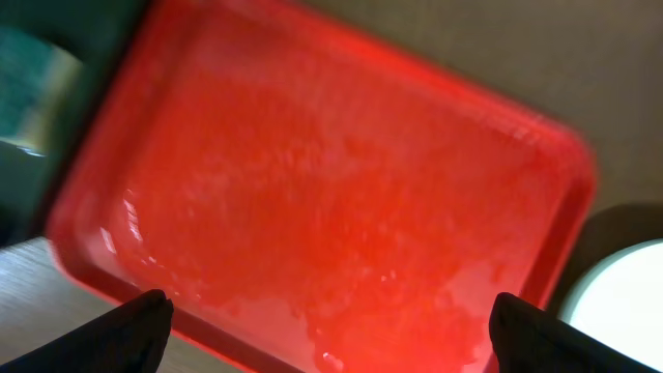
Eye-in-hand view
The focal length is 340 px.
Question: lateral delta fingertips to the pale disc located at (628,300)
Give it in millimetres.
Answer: Close to 254 millimetres to the right.

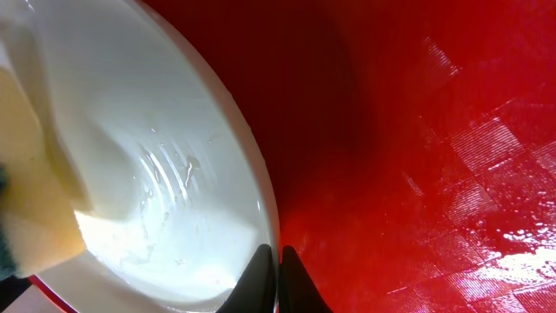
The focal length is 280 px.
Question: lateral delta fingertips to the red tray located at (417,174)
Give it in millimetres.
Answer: Close to 41 millimetres to the right.

